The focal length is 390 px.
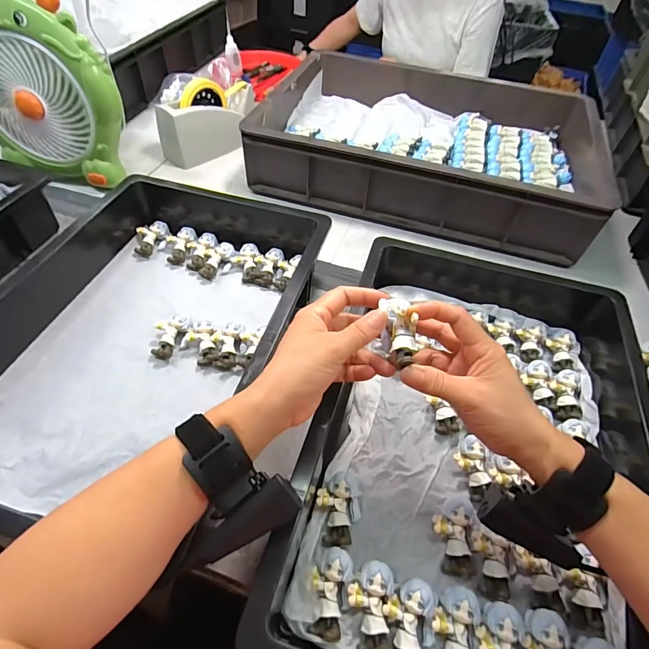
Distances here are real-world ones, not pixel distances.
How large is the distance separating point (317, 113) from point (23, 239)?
21.96 inches

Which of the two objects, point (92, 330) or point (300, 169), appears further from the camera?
point (300, 169)

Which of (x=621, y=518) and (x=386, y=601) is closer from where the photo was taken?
(x=621, y=518)

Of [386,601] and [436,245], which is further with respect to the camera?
[436,245]

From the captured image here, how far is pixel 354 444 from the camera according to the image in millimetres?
402

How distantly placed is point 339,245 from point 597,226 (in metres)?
0.360

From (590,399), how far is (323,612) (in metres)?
0.348

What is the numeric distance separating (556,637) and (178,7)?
129.5 centimetres

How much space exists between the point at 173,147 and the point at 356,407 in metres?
0.568

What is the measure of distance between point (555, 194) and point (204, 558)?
0.599m

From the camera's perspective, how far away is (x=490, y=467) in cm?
39.2

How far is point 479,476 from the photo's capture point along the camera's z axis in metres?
0.379

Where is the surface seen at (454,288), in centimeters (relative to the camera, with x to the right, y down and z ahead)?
(17.7, -4.9, 53.5)

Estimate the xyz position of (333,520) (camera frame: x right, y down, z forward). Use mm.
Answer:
(8, 175, 350)

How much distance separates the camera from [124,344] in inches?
18.13

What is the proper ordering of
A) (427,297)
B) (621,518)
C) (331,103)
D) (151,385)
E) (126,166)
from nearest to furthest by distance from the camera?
(621,518)
(151,385)
(427,297)
(126,166)
(331,103)

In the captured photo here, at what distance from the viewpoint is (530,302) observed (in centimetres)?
52.7

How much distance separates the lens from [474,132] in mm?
733

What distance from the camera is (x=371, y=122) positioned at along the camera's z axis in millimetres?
771

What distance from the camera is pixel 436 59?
1.017 meters

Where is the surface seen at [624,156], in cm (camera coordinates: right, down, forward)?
(55.7, -31.3, 72.7)

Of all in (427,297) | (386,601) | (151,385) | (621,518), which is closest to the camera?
(621,518)

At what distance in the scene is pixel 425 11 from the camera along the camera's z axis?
0.975 m
